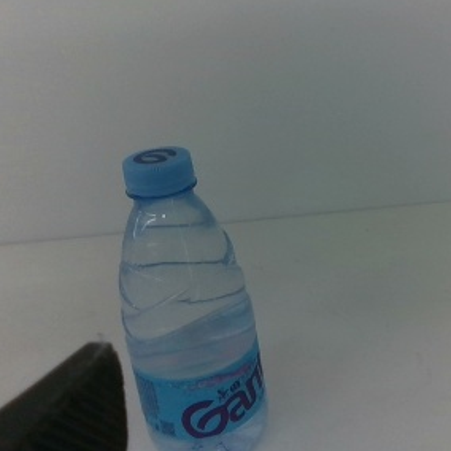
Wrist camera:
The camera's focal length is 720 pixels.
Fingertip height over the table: 18.5 centimetres.
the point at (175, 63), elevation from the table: 15.3 centimetres.
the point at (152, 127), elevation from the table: 9.9 centimetres.
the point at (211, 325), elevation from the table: 8.0 centimetres.
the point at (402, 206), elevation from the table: 0.0 centimetres.
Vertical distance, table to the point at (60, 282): 0.0 centimetres.
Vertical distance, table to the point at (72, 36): 18.4 centimetres.
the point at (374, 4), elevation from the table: 18.5 centimetres.
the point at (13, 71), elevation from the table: 16.0 centimetres.
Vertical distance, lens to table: 26.0 centimetres.
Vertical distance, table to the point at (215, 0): 20.1 centimetres.
